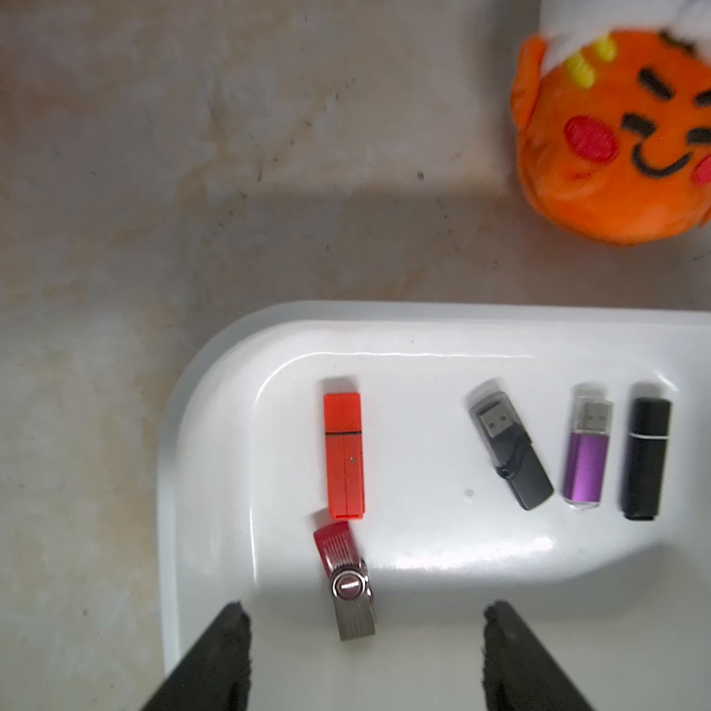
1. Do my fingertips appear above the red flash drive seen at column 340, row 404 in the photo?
no
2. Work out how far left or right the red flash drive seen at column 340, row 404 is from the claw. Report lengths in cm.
2 centimetres left
